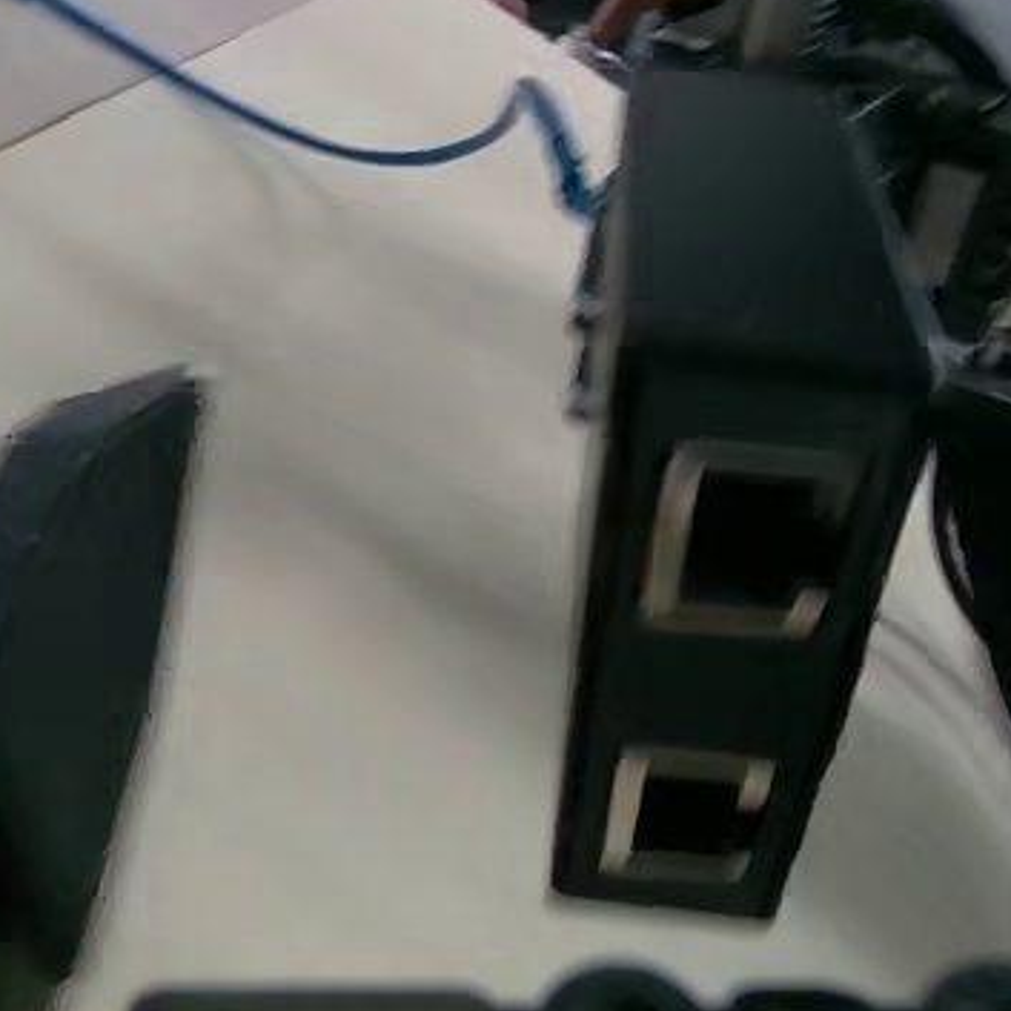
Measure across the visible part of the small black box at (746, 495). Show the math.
Physical size ≈ 2.4 cm
Opposite edges: (597, 484), (906, 507)
Size in pixels = √((906 − 597)² + (507 − 484)²) = 310 px
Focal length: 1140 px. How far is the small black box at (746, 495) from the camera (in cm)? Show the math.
Distance from the camera = focal length × physical size / size in pixels = 1140 × 2.4 / 310 = 8.8 cm
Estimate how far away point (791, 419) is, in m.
0.085
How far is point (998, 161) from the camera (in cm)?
16.7
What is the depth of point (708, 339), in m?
0.086
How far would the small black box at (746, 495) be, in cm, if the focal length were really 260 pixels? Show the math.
Distance from the camera = focal length × physical size / size in pixels = 260 × 2.4 / 310 = 2.0 cm
